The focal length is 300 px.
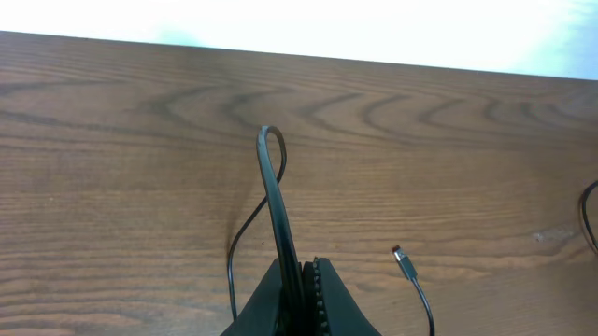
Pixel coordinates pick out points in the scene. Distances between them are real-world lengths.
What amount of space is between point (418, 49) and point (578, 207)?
384 mm

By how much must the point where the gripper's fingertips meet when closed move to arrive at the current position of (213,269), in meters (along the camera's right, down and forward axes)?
(-0.098, 0.080, 0.246)

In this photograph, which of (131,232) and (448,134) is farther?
(448,134)

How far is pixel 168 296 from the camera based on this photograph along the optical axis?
321 millimetres

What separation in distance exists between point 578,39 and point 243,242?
2.094 ft

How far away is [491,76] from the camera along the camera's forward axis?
0.568 metres

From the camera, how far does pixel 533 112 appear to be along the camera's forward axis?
565 millimetres

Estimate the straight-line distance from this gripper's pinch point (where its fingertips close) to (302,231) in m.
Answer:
0.289

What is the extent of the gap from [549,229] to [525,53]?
30.4 cm

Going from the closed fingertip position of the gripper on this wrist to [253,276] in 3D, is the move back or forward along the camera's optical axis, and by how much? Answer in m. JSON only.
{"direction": "forward", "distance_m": 0.253}

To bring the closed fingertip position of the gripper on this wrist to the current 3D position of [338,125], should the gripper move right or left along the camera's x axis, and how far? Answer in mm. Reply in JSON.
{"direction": "right", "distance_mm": 56}

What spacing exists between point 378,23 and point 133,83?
343 millimetres

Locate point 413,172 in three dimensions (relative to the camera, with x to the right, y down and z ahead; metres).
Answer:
(0.167, 0.006, 0.452)

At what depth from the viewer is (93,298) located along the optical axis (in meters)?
0.305

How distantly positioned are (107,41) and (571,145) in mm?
788

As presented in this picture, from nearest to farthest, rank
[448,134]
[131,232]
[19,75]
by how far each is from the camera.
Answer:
1. [131,232]
2. [19,75]
3. [448,134]

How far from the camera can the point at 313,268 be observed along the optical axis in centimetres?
8.6

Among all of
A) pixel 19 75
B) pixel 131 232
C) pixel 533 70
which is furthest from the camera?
pixel 533 70

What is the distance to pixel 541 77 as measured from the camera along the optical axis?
607 millimetres

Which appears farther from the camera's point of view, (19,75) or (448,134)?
(448,134)

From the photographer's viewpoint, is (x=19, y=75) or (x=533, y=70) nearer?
(x=19, y=75)

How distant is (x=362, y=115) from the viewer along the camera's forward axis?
18.23 inches

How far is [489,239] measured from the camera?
0.445 meters

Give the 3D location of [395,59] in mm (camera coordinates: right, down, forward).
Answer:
(158, -183, 508)

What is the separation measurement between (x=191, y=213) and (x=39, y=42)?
291mm

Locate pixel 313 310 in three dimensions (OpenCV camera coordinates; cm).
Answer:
(0.3, 3.5, 7.4)

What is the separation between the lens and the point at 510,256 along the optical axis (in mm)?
444
